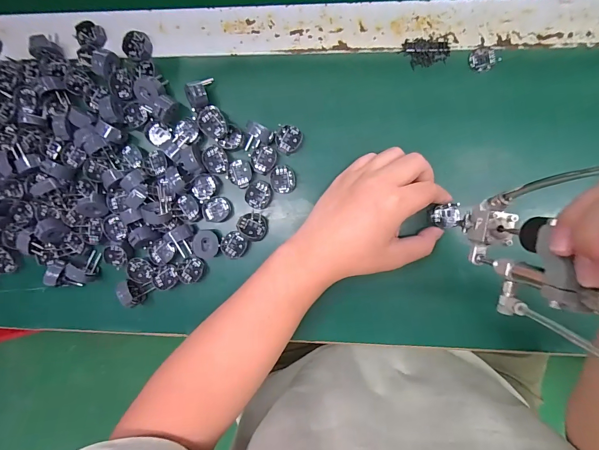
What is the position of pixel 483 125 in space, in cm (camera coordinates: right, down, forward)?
(18.3, -9.8, 32.6)

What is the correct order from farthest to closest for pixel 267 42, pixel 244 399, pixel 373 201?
pixel 267 42 > pixel 244 399 > pixel 373 201

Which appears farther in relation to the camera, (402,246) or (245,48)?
(245,48)

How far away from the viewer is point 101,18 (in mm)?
342

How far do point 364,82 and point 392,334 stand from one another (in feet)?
0.86

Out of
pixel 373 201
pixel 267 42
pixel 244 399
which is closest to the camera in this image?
pixel 373 201

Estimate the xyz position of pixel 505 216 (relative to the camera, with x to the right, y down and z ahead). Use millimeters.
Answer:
(152, -6, 242)

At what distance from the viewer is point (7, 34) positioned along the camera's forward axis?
14.01 inches

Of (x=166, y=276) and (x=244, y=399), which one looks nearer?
(x=244, y=399)

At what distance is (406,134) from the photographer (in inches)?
13.20

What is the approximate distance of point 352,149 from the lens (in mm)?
340

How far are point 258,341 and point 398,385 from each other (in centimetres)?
17.4

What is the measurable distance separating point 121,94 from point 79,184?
106mm

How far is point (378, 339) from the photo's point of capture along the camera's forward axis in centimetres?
34.7

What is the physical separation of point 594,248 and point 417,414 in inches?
9.72

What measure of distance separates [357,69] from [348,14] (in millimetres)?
56

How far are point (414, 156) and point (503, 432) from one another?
0.26 meters

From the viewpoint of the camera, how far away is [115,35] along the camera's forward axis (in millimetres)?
343

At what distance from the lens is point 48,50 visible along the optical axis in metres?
0.33

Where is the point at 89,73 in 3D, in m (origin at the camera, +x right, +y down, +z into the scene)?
(-0.218, -0.158, 0.340)

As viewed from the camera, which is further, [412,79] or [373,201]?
[412,79]

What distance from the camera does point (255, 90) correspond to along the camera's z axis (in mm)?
333

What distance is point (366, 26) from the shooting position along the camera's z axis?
32.8cm
